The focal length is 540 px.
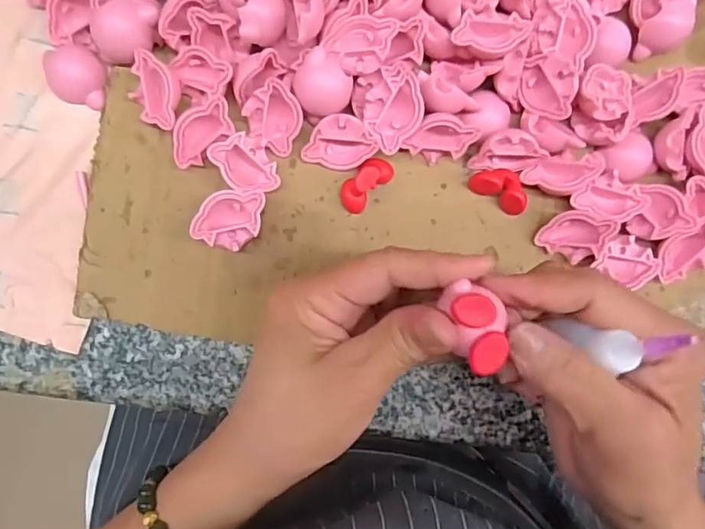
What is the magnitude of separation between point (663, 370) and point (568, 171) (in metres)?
0.117

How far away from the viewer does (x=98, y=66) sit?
0.262m

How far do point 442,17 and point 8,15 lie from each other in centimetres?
21.9

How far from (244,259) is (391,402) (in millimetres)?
107

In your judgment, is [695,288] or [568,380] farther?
[695,288]

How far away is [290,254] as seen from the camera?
0.275 metres

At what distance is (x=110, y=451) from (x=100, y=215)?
8.46 inches

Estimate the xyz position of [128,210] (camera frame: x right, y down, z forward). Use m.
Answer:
(-0.112, -0.027, 0.262)

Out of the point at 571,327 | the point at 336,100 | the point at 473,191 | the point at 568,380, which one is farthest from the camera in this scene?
the point at 473,191

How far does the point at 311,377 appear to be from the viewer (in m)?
0.208

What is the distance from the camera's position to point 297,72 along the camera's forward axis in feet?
0.838

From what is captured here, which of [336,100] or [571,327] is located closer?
[571,327]

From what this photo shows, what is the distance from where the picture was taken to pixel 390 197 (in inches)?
11.19

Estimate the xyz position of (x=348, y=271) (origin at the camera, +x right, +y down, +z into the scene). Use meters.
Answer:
(-0.002, 0.003, 0.217)

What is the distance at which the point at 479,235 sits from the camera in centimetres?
29.1

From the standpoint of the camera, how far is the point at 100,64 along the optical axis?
0.863 feet

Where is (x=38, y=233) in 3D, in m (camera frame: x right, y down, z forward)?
(-0.157, -0.016, 0.258)

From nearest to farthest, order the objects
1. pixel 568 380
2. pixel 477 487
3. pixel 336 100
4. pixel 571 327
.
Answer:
pixel 568 380, pixel 571 327, pixel 336 100, pixel 477 487

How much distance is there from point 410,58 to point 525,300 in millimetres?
135

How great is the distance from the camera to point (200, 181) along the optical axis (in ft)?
0.891

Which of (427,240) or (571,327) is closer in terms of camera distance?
(571,327)

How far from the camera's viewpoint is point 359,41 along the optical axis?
0.866 feet
